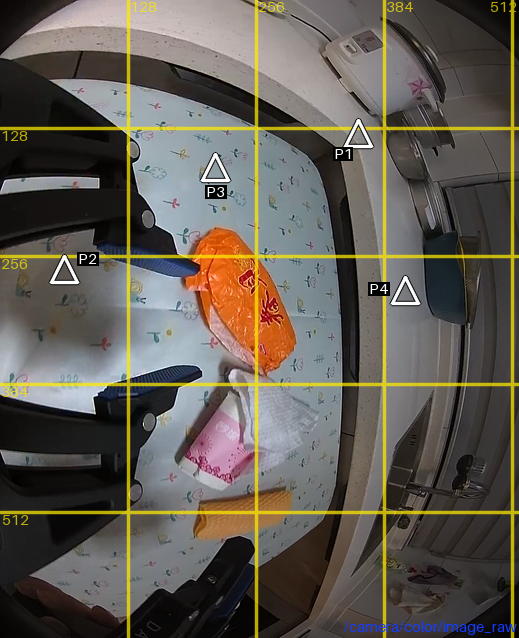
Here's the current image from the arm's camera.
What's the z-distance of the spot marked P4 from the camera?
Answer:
approximately 15.5 in
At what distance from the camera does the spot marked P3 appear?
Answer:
approximately 9.0 in
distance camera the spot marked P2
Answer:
approximately 5.5 in
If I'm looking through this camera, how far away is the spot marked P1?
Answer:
approximately 12.8 in
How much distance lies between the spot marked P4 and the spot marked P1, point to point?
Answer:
approximately 12.1 in
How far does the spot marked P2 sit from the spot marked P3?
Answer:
approximately 7.2 in
